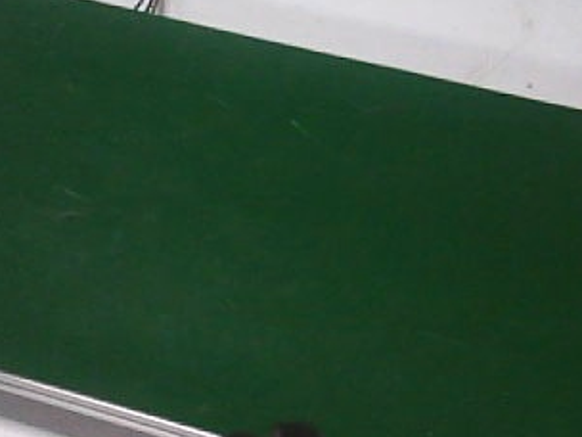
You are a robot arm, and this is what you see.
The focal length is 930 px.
Order the spot at 443,75 and the spot at 529,376 by distance to the camera: which is closest? spot at 529,376
How far is the spot at 299,227 from me, looking through this camera, in inches? Number only. 12
The spot at 20,10 is less than 6 inches from camera, true? No
Give the depth of the spot at 268,106 relative to the camera. (in inches) Number only. 13
is the spot at 506,115 closer than 6.9 inches to the camera No
Give me the depth of the spot at 431,313. (in inches) Number only. 12
